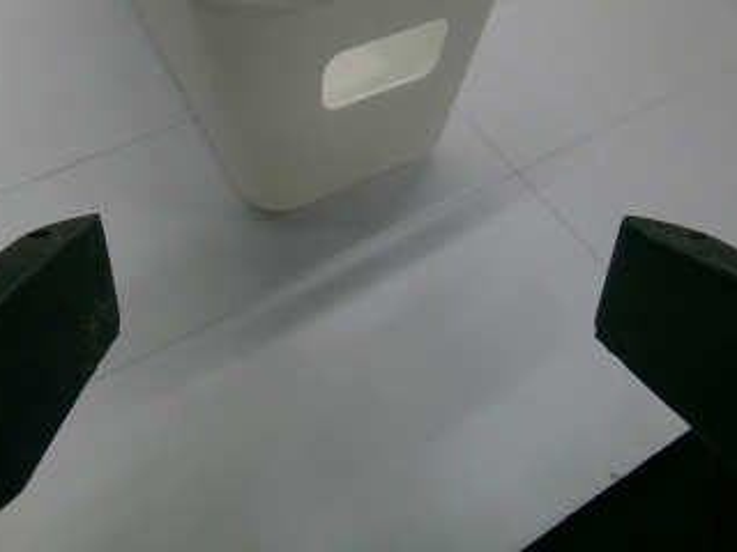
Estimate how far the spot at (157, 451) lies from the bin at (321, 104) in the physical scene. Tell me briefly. Somewhere around 11.6 centimetres.
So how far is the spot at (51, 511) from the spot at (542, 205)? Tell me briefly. Estimated: 20.1 centimetres.
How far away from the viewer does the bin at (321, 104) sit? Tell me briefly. Depth: 14.6 centimetres.
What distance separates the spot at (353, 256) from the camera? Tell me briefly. Somewhere near 18.8 centimetres.
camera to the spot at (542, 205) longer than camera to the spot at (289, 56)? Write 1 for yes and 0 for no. 1
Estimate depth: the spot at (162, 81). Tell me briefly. Somewhere near 22.2 centimetres.
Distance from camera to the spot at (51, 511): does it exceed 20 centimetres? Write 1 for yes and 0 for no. 0
